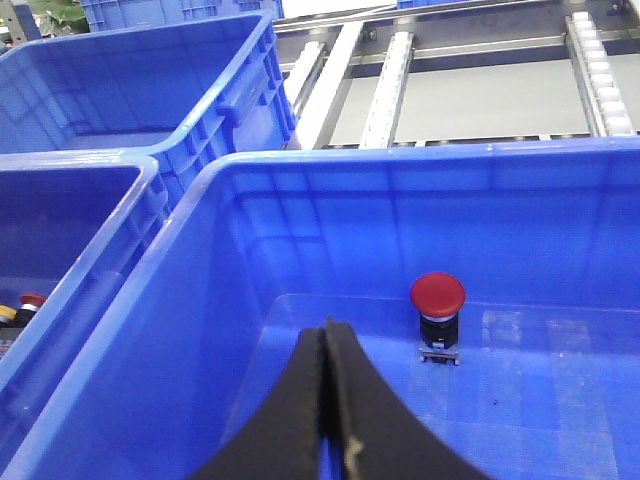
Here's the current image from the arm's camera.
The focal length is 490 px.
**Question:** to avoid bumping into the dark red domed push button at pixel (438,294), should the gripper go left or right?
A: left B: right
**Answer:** A

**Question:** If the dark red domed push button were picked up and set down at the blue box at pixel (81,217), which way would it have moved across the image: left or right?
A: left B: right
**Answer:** A

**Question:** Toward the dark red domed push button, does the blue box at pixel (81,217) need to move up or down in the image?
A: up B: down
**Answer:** B

